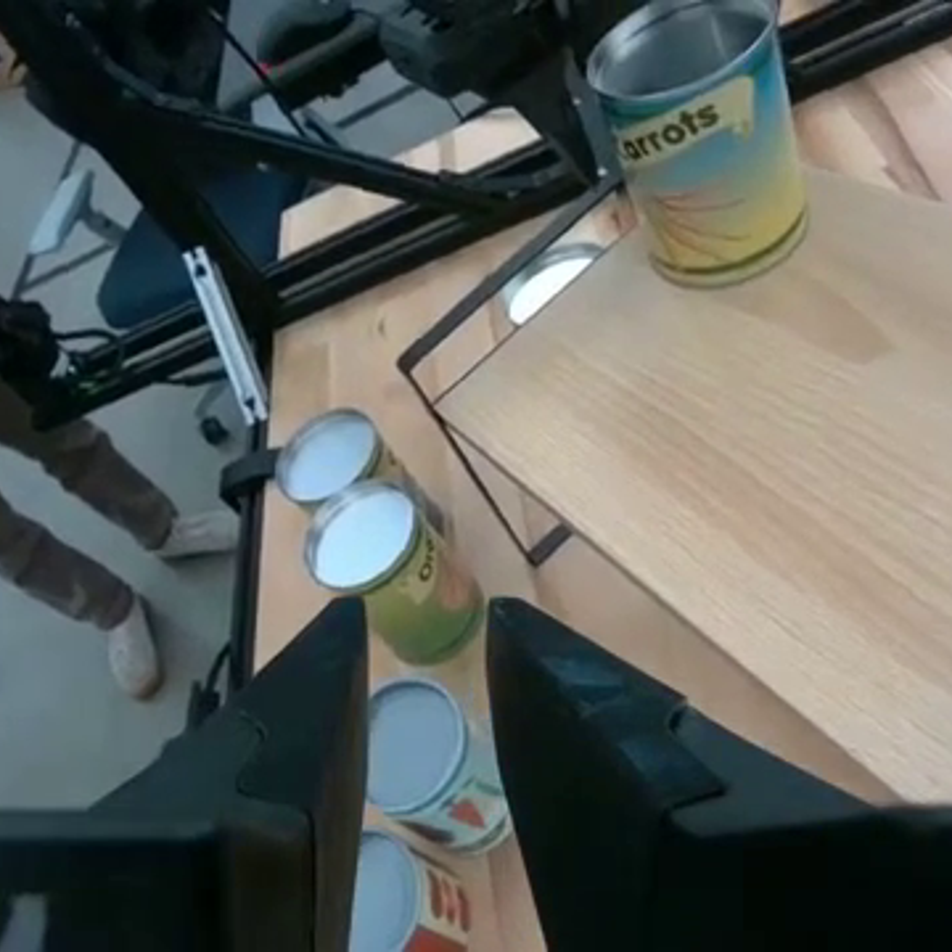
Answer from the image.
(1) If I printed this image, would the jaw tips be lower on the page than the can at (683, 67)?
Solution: yes
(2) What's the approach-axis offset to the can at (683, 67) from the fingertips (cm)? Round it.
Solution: 27
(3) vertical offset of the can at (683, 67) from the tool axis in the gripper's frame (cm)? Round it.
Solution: up 9
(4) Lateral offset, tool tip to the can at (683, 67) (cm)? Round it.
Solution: right 12
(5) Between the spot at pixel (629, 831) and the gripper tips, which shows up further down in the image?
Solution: the spot at pixel (629, 831)
